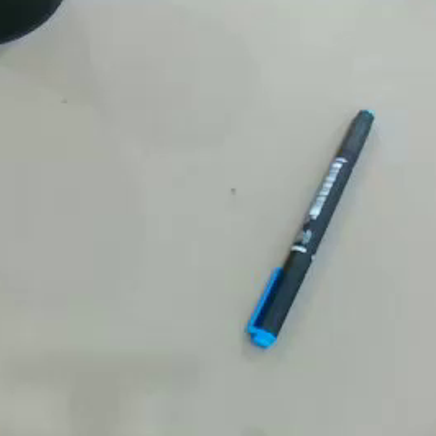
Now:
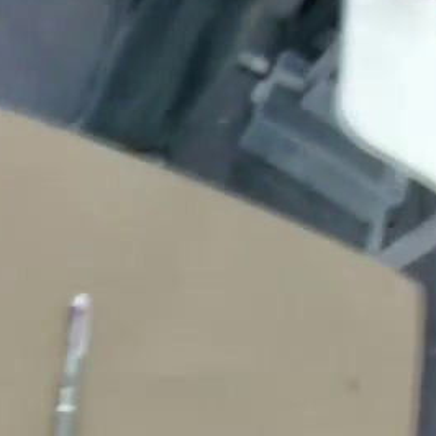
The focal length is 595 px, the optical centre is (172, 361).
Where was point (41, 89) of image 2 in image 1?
hidden
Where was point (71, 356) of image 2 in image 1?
out of view
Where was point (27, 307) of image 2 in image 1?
out of view
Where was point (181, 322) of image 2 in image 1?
out of view
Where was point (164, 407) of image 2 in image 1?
out of view
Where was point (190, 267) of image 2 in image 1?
out of view
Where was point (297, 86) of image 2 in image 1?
out of view
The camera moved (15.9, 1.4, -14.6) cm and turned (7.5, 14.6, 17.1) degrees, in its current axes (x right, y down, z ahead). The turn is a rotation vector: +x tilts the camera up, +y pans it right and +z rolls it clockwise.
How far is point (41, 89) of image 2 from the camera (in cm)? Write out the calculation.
Same point in image 1: hidden, so can't triangulate
Depth by eye ≈ 155.1 cm
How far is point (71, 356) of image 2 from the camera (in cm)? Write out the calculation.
Same point in image 1: out of view, so can't triangulate
Depth by eye ≈ 43.9 cm
